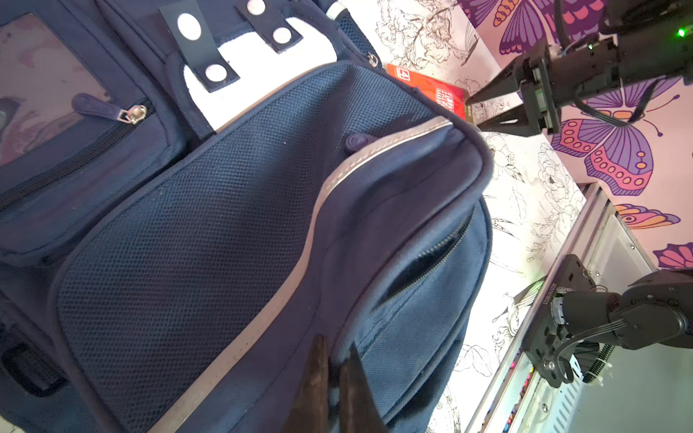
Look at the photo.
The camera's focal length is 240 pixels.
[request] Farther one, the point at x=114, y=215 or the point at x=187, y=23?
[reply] The point at x=187, y=23.
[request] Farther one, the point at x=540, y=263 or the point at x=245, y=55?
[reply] The point at x=540, y=263.
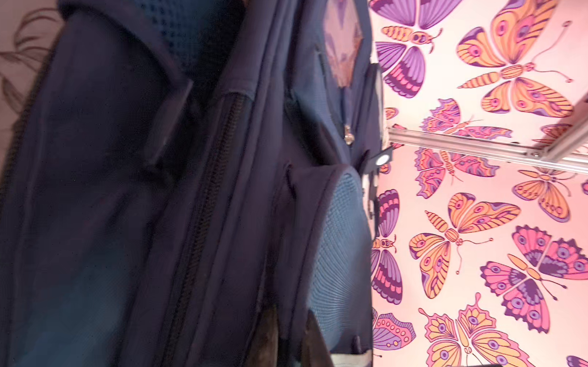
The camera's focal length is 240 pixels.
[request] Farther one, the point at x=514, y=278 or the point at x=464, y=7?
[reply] The point at x=514, y=278.
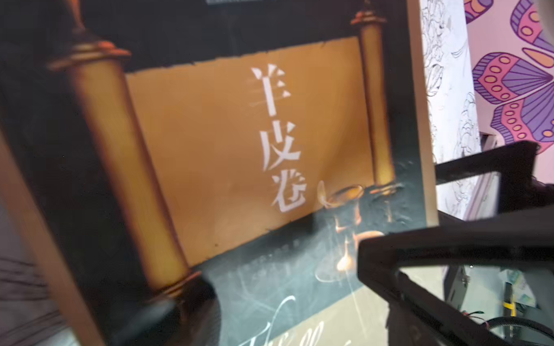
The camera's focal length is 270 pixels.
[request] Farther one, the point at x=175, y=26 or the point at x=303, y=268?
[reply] The point at x=303, y=268.
